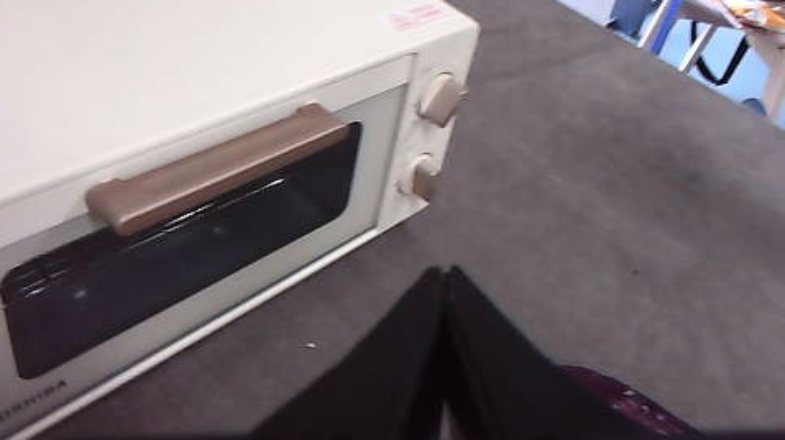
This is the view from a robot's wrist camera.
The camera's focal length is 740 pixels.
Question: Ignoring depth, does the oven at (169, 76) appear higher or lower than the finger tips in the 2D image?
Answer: The oven at (169, 76) is higher in the 2D image.

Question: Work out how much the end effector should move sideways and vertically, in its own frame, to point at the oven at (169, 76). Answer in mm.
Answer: To line the gripper up with the oven at (169, 76) in its own frame, it should move 144 mm to the left and 34 mm down.

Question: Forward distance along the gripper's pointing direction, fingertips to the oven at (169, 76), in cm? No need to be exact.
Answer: Along where the gripper points, the separation between its tips and the oven at (169, 76) is 28 cm.

